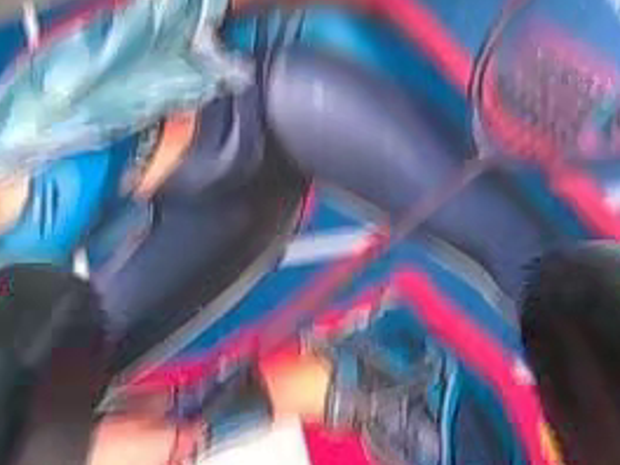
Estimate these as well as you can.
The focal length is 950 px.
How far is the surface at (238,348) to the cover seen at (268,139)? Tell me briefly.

Looks like 43 mm.

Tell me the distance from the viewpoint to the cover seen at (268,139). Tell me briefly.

Roughly 177 mm from the viewpoint.

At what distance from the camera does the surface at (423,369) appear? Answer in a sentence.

That's 140 mm.

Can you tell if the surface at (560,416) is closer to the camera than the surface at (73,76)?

Yes.

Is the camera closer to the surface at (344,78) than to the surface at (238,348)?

No.

